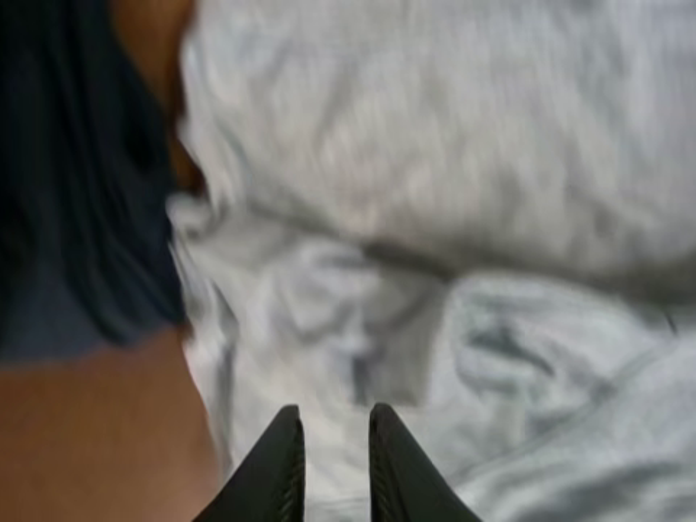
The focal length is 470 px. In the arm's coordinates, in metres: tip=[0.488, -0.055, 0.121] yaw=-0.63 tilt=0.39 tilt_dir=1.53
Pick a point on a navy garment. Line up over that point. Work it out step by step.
Navy garment: at (25, 180)
Spot straight below the gripper: (395, 309)
Offset right in the picture ~ -0.157 m
Offset up in the picture ~ 0.053 m
Picture right, in the arm's axes = (cos(yaw), sin(yaw)) = (cos(-0.63), sin(-0.63)) = (0.808, -0.589)
Picture up, in the arm's axes = (-sin(yaw), cos(yaw)) = (0.589, 0.808)
Move = offset right * picture right + offset up * picture up = -0.157 * (0.808, -0.589) + 0.053 * (0.589, 0.808) = (-0.096, 0.135) m
Target = tip + move = (0.488, -0.055) + (-0.096, 0.135) = (0.392, 0.080) m
Length of the move = sqrt((-0.096)**2 + 0.135**2) = 0.166 m
Lined up before the move (within 0.02 m)? 0.166 >= 0.02, so no
